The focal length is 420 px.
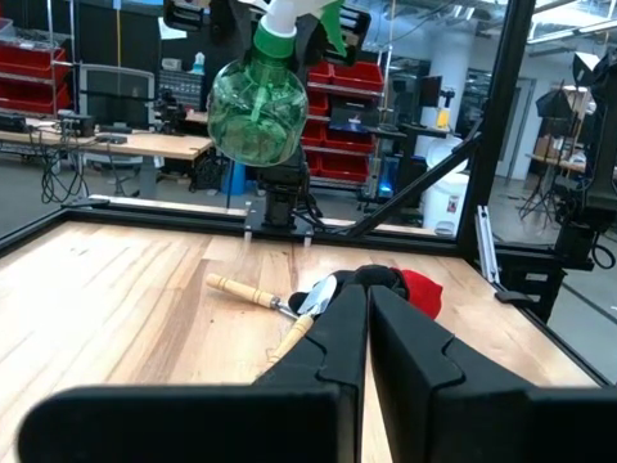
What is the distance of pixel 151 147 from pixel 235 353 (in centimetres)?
191.0

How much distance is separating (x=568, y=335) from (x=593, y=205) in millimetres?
2049

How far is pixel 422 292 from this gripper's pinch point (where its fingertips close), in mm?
410

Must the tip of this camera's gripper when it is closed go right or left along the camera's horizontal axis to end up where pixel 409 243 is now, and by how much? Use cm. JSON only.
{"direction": "right", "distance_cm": 18.0}

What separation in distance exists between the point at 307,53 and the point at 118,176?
10.856ft

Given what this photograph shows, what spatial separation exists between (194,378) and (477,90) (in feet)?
16.995

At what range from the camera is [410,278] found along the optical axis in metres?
0.500

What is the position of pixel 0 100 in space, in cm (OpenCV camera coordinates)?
(-325.1, -138.0, 456.2)

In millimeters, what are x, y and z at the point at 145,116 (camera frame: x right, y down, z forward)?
(-1163, -825, 3053)

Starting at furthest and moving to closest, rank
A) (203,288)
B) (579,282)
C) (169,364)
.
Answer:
1. (579,282)
2. (203,288)
3. (169,364)

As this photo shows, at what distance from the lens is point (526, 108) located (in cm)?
507.6

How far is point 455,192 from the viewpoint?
12.643ft

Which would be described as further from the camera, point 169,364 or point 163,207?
point 163,207

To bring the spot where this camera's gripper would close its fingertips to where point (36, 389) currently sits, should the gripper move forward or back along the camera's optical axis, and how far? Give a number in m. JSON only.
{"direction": "forward", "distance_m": 0.239}

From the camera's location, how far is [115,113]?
310.9 centimetres

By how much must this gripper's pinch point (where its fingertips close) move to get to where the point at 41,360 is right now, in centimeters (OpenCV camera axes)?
(-25.4, 9.6, 27.3)

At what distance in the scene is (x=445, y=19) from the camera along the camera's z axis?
472.5cm

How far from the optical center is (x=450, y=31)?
4.735 m

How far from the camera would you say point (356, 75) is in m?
4.850

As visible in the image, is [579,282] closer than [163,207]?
No

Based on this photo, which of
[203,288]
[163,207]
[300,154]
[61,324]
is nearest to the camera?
[61,324]

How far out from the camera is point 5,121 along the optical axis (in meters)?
1.998

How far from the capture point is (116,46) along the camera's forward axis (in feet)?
16.210

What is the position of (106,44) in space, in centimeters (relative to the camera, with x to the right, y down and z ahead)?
(-234.5, -217.1, 495.2)

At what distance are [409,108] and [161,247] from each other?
456.6 centimetres

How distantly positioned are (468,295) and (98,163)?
3357mm
